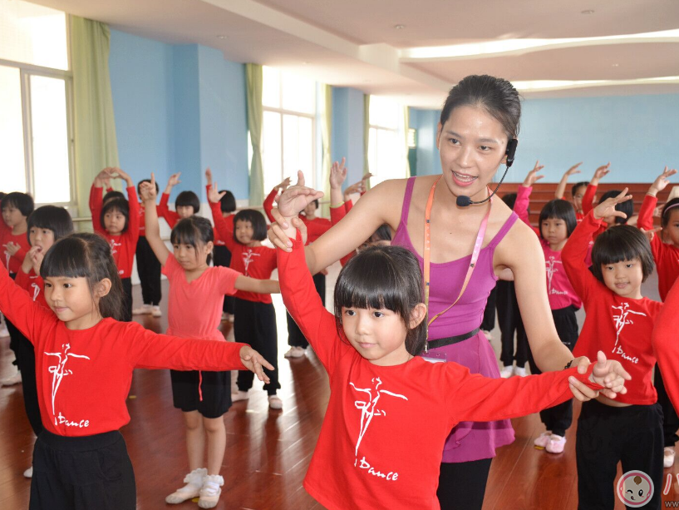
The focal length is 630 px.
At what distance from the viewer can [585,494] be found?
2.17m

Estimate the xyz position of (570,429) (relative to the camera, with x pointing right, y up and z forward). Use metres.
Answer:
(1.33, -1.00, 3.59)

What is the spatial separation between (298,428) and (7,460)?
1.45 meters

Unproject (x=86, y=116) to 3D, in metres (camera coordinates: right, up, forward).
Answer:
(-2.94, 1.61, 7.34)

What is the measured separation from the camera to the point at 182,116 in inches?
351

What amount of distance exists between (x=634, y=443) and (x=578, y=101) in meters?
17.1

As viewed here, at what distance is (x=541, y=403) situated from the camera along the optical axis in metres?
1.23

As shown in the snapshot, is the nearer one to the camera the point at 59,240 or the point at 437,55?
the point at 59,240

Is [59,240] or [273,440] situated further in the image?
[273,440]

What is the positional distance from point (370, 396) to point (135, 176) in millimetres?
7630

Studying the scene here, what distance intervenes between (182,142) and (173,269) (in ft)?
21.0

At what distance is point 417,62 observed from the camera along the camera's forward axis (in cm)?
1148

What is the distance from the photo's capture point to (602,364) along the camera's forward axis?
1096mm

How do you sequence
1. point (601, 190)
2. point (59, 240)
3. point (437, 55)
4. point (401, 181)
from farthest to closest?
point (601, 190) → point (437, 55) → point (59, 240) → point (401, 181)

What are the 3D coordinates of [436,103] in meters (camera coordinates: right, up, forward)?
(2.55, 3.97, 16.44)

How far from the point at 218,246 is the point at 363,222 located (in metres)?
4.83

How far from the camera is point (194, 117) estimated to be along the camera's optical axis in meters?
8.87

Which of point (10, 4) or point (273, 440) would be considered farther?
point (10, 4)

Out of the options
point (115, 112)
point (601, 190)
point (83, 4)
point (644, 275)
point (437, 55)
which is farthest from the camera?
point (601, 190)

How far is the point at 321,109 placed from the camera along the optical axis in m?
12.8

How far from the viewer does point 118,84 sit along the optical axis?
802 centimetres

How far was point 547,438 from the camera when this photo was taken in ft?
10.9

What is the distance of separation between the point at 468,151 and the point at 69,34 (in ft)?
23.4
